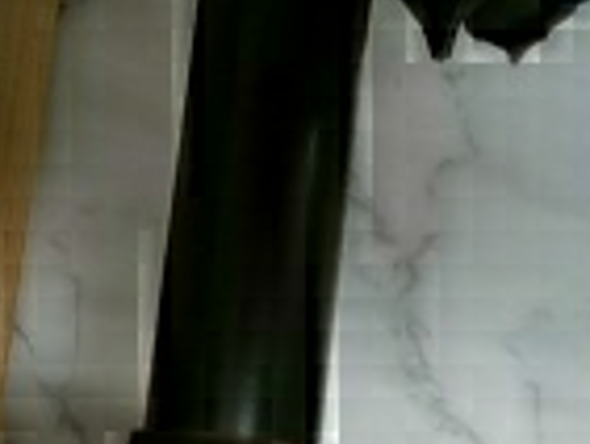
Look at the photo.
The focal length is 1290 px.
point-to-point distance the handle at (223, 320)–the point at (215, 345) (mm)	3
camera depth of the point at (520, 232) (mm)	224
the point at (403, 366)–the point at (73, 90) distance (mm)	76
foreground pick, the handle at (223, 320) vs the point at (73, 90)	handle at (223, 320)
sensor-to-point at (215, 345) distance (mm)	127
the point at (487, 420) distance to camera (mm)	218
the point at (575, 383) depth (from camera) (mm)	220
